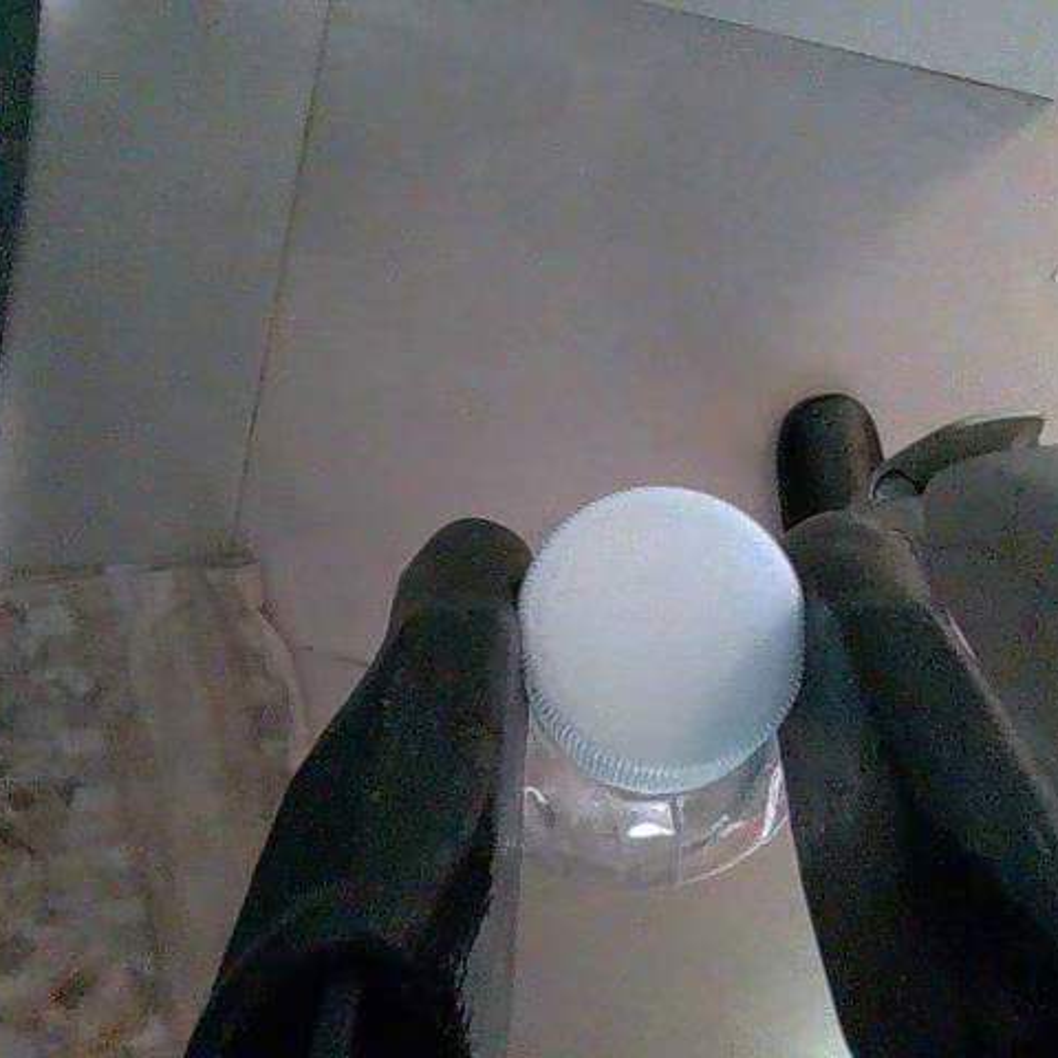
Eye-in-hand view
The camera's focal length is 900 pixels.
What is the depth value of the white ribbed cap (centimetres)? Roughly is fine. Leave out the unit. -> 8
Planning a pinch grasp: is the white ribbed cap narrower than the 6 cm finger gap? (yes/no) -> yes
